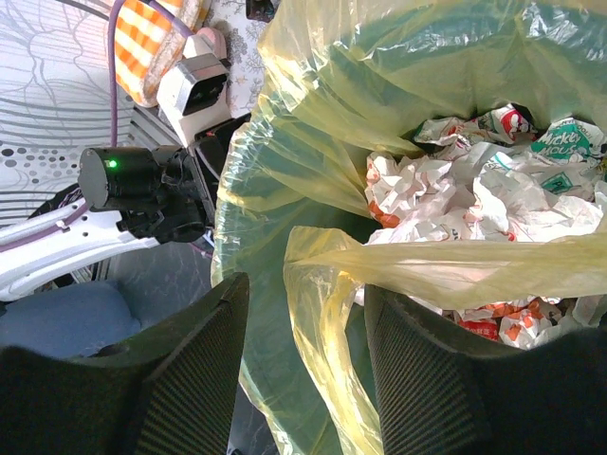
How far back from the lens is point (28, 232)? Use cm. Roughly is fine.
Approximately 43 cm.
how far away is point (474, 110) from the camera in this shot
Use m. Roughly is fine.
Approximately 0.27 m.
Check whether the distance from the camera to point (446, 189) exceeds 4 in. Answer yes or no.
Yes.
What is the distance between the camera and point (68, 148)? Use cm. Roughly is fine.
Approximately 71 cm.
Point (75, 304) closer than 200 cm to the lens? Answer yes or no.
Yes.
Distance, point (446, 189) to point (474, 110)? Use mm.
Approximately 65 mm.
